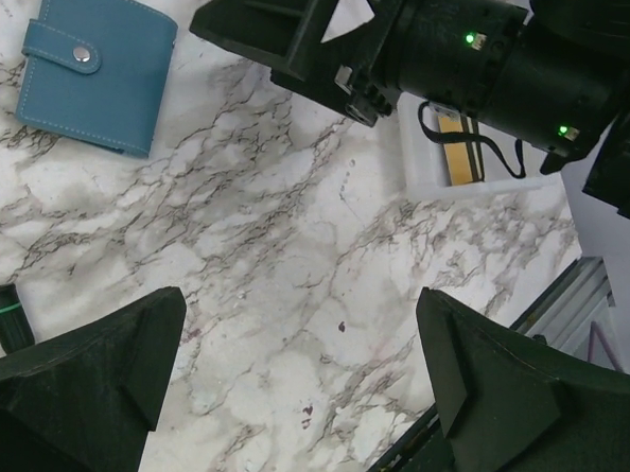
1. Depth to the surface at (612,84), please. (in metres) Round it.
about 0.18 m
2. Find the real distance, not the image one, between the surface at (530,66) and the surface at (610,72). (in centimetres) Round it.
about 3 cm
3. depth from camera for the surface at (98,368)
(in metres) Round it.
about 0.09 m
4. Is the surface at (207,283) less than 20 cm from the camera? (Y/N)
N
